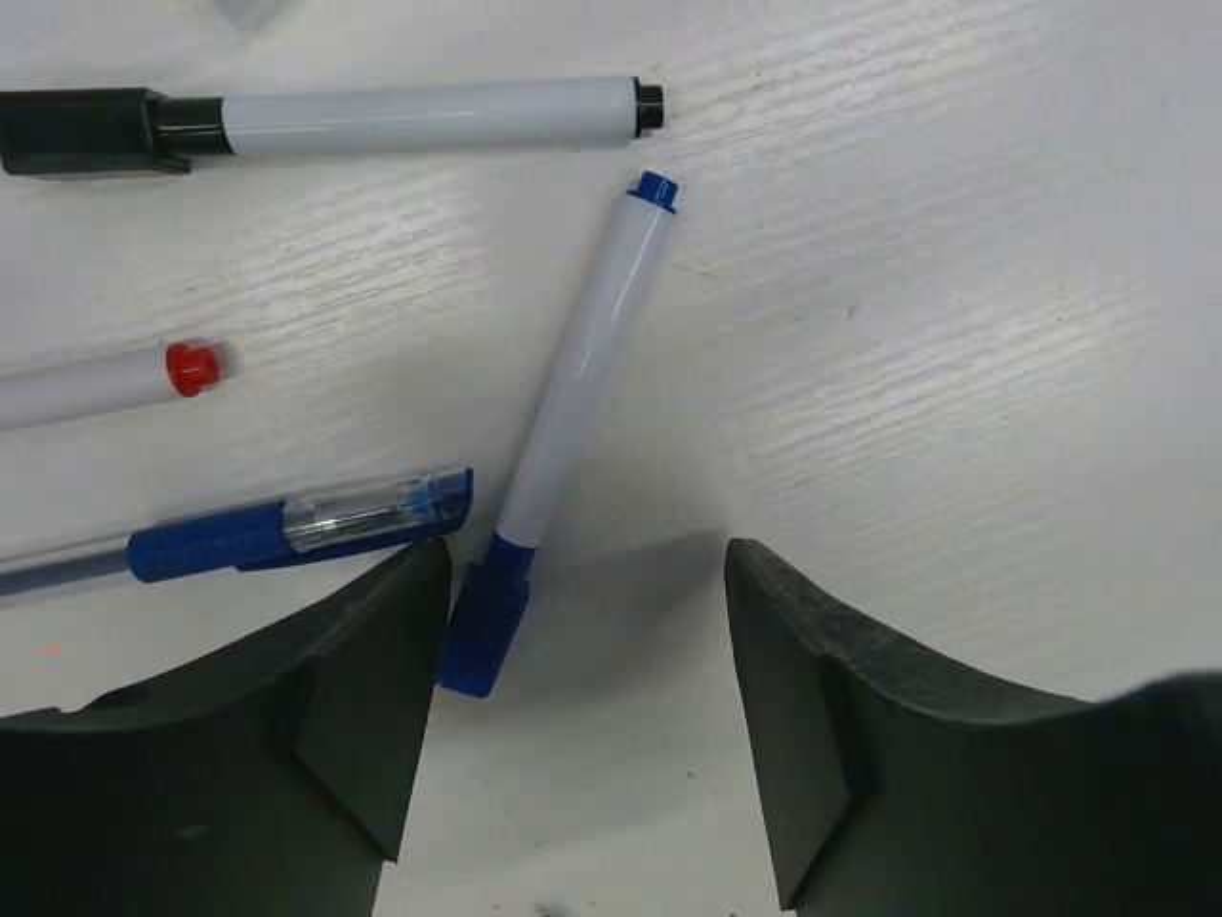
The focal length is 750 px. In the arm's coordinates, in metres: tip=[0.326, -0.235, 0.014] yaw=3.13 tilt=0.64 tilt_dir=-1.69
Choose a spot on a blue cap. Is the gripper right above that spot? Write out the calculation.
Blue cap: pixel (482, 619)
Where the gripper would land: (586, 545)
Error right in the image ≈ -0.022 m
Error up in the image ≈ -0.013 m
Image right, in the arm's axes = (cos(yaw), sin(yaw)) = (cos(3.13), sin(3.13)) = (-1.000, 0.012)
Image up, in the arm's axes = (-sin(yaw), cos(yaw)) = (-0.012, -1.000)
Move = error right × image right + error up × image up = -0.022 × (-1.000, 0.012) + (-0.013) × (-0.012, -1.000) = (0.022, 0.013) m
Goal = tip + move = (0.326, -0.235) + (0.022, 0.013) = (0.348, -0.222) m
Length of the move = √(0.022² + 0.013²) = 0.026 m
Lined up (within 0.02 m)? 0.026 ≥ 0.02, so no
